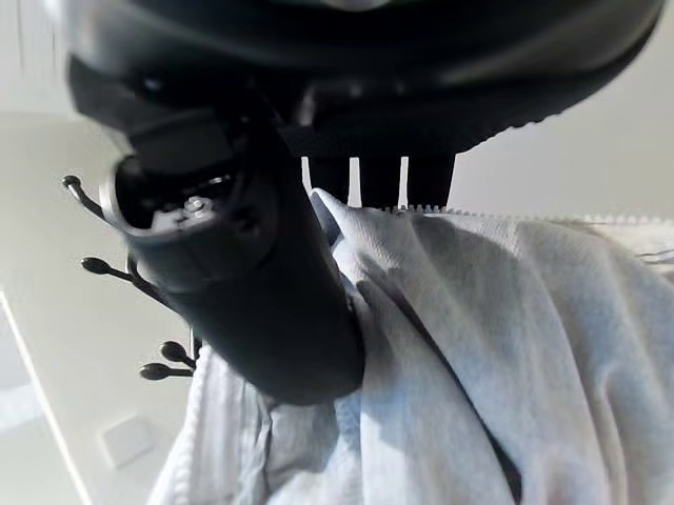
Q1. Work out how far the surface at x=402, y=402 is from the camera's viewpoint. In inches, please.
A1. 3.1

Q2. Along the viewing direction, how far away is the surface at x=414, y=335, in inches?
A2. 3.4

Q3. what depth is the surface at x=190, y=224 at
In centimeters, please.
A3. 5.0

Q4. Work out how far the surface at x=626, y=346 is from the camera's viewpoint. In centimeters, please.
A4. 9.9

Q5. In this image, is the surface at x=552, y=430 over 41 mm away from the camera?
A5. yes

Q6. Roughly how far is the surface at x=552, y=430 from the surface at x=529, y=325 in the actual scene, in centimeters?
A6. 2.7

